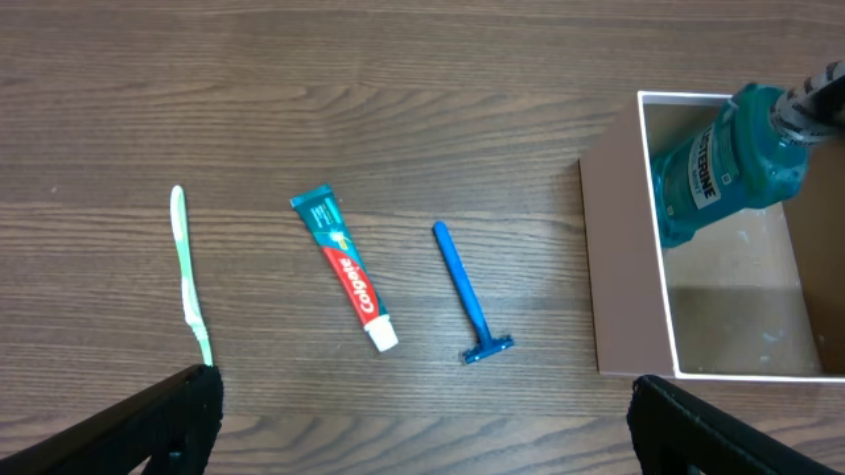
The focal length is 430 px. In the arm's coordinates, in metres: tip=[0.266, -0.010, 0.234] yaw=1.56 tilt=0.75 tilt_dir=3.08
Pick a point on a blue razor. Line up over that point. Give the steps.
Blue razor: at (491, 345)
Where the gripper would land: (405, 375)
Gap right in the picture ~ 0.066 m
Gap up in the picture ~ 0.023 m
Picture right, in the arm's axes = (cos(yaw), sin(yaw)) = (cos(1.56), sin(1.56)) = (0.011, 1.000)
Picture up, in the arm's axes = (-sin(yaw), cos(yaw)) = (-1.000, 0.011)
Move = gap right * picture right + gap up * picture up = 0.066 * (0.011, 1.000) + 0.023 * (-1.000, 0.011) = (-0.022, 0.066) m
Goal = tip + move = (0.266, -0.010) + (-0.022, 0.066) = (0.244, 0.056) m
Distance to move = sqrt((-0.022)**2 + 0.066**2) = 0.070 m
Lined up before moving (within 0.02 m)? 0.070 >= 0.02, so no
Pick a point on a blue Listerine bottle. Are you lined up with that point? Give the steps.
Blue Listerine bottle: at (734, 169)
Where the gripper would land: (405, 375)
Gap right in the picture ~ 0.194 m
Gap up in the picture ~ 0.121 m
Picture right, in the arm's axes = (cos(yaw), sin(yaw)) = (cos(1.56), sin(1.56)) = (0.011, 1.000)
Picture up, in the arm's axes = (-sin(yaw), cos(yaw)) = (-1.000, 0.011)
Move = gap right * picture right + gap up * picture up = 0.194 * (0.011, 1.000) + 0.121 * (-1.000, 0.011) = (-0.119, 0.195) m
Goal = tip + move = (0.266, -0.010) + (-0.119, 0.195) = (0.147, 0.185) m
Distance to move = sqrt((-0.119)**2 + 0.195**2) = 0.228 m
Lined up (within 0.02 m)? 0.228 >= 0.02, so no
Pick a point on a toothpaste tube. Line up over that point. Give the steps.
Toothpaste tube: at (314, 205)
Where the gripper would land: (405, 375)
Gap right in the picture ~ -0.077 m
Gap up in the picture ~ 0.131 m
Picture right, in the arm's axes = (cos(yaw), sin(yaw)) = (cos(1.56), sin(1.56)) = (0.011, 1.000)
Picture up, in the arm's axes = (-sin(yaw), cos(yaw)) = (-1.000, 0.011)
Move = gap right * picture right + gap up * picture up = -0.077 * (0.011, 1.000) + 0.131 * (-1.000, 0.011) = (-0.132, -0.076) m
Goal = tip + move = (0.266, -0.010) + (-0.132, -0.076) = (0.134, -0.086) m
Distance to move = sqrt((-0.132)**2 + (-0.076)**2) = 0.152 m
Lined up before moving (within 0.02 m)? 0.152 >= 0.02, so no
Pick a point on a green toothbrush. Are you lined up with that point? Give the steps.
Green toothbrush: at (194, 322)
Where the gripper would land: (405, 375)
Gap right in the picture ~ -0.160 m
Gap up in the picture ~ 0.035 m
Picture right, in the arm's axes = (cos(yaw), sin(yaw)) = (cos(1.56), sin(1.56)) = (0.011, 1.000)
Picture up, in the arm's axes = (-sin(yaw), cos(yaw)) = (-1.000, 0.011)
Move = gap right * picture right + gap up * picture up = -0.160 * (0.011, 1.000) + 0.035 * (-1.000, 0.011) = (-0.037, -0.160) m
Goal = tip + move = (0.266, -0.010) + (-0.037, -0.160) = (0.229, -0.170) m
Distance to move = sqrt((-0.037)**2 + (-0.160)**2) = 0.164 m
Lined up (within 0.02 m)? 0.164 >= 0.02, so no
